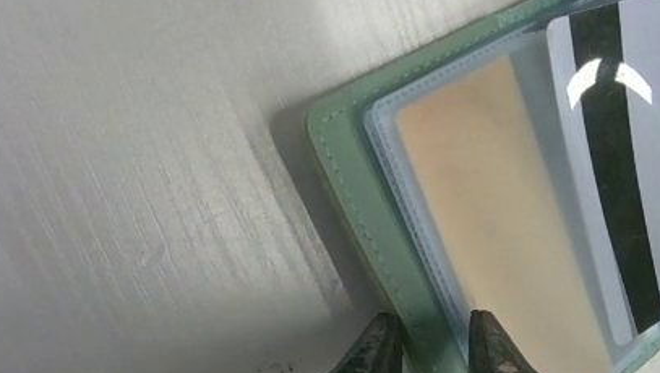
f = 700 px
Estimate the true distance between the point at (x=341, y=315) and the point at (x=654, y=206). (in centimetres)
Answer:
8.8 cm.
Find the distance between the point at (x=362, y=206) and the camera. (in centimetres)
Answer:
14.2 cm.
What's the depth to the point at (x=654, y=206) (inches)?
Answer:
6.7 in.
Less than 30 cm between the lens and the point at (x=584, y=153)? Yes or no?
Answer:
Yes.
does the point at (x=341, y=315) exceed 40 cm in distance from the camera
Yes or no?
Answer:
No.
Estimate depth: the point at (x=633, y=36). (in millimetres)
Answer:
163 mm.
